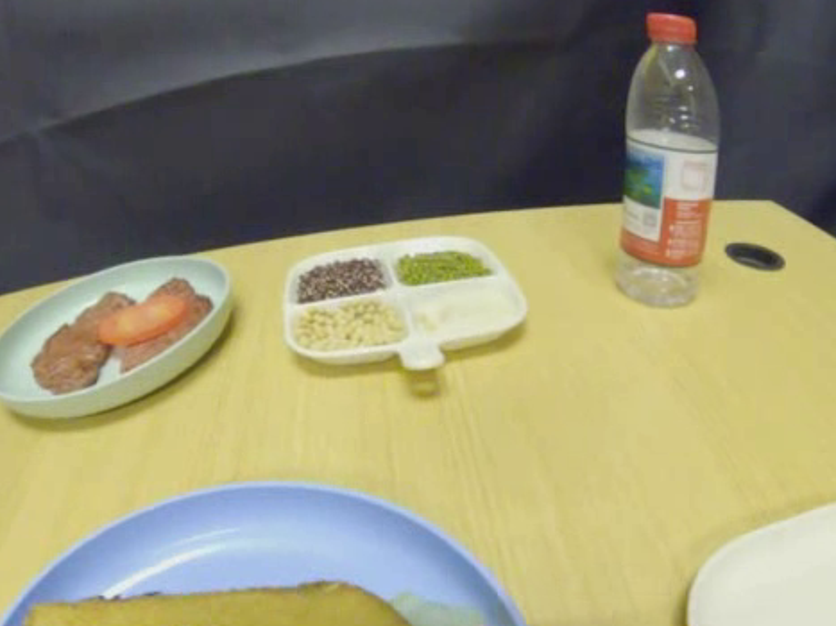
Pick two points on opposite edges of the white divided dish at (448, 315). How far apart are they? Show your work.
Real span ~ 16.6 cm
Edges: (285, 323), (519, 290)
Apparent span = sqrt((519 - 285)**2 + (323 - 290)**2) = 236 px
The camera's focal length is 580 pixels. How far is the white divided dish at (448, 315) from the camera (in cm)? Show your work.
Distance from the camera = focal length * real span / apparent span = 580 * 16.6 / 236 = 40.8 cm
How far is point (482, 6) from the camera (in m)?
0.499
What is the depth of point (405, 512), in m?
0.213
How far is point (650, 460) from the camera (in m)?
0.255
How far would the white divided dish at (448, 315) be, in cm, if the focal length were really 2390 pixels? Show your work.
Distance from the camera = focal length * real span / apparent span = 2390 * 16.6 / 236 = 168.1 cm
